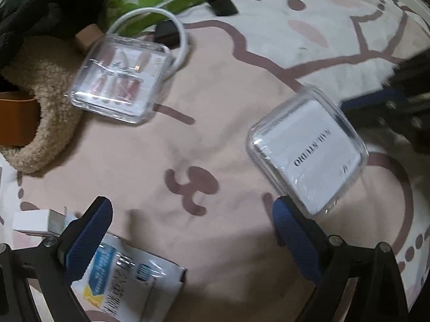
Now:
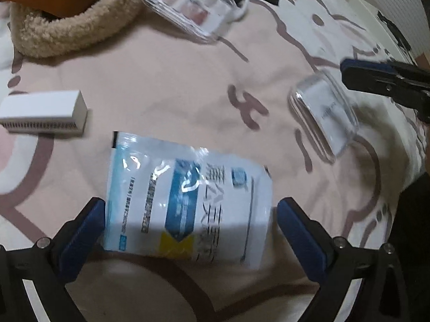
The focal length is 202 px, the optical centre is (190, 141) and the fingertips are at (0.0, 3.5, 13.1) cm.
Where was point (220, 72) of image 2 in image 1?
[156, 157]
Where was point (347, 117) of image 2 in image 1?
[349, 143]
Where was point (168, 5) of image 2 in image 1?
[98, 95]
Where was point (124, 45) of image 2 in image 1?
[80, 147]
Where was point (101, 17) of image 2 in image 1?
[46, 139]
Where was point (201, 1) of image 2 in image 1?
[131, 69]
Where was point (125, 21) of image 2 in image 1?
[71, 126]
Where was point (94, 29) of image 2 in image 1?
[48, 148]
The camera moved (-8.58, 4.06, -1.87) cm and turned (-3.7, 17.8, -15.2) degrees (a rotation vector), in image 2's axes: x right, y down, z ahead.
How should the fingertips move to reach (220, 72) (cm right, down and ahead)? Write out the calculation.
Same point in image 1: (156, 157)
Lens distortion: small
Corrected for the turn = (156, 157) rotated by (3.7, -17.8, 15.2) degrees = (85, 126)
Parallax in x = 85 - 220 = -135 px
Pixels from centre = 85 - 190 = -105 px
Depth = (focal length * move right - pixels from centre * move ahead) / parallax = (202 * (-8.58) - (-105) * (-1.87)) / (-135) = (-1733.16 - 196.35) / (-135) = -1929.51 / (-135) = 14.3 cm
Right of the camera: about 2.2 cm
Down from the camera: about -5.2 cm
Offset = (right, down, depth) - fingertips = (2.2, -5.2, 14.3) - (0.0, 3.5, 13.1) = (2.2, -8.7, 1.2) cm
Would closing now pinch that exact spot? no
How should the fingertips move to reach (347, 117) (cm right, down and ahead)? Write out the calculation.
Same point in image 1: (349, 143)
Lens distortion: too large to triangulate
Depth by eye: about 15.2 cm
Right of the camera: about 15.2 cm
Down from the camera: about -2.4 cm
Offset = (right, down, depth) - fingertips = (15.2, -2.4, 15.2) - (0.0, 3.5, 13.1) = (15.2, -5.9, 2.1) cm
Would closing now pinch that exact spot? no
